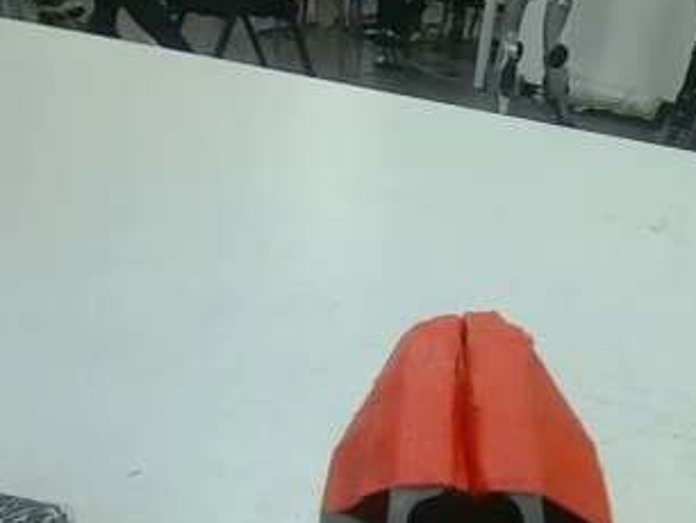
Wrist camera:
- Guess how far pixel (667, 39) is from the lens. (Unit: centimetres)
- 311 centimeters
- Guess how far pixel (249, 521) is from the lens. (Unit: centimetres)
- 20 centimeters
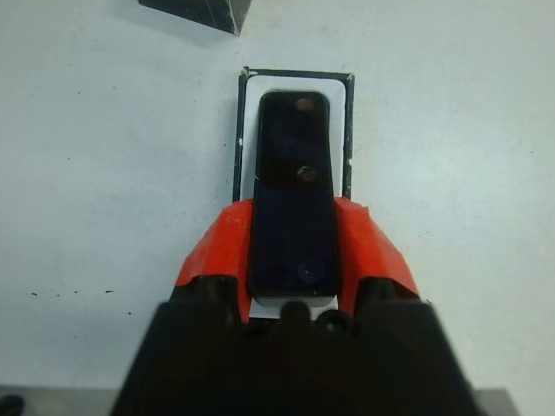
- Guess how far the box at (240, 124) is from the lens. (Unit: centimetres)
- 13 centimeters
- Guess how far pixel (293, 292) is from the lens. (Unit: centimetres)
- 9 centimeters
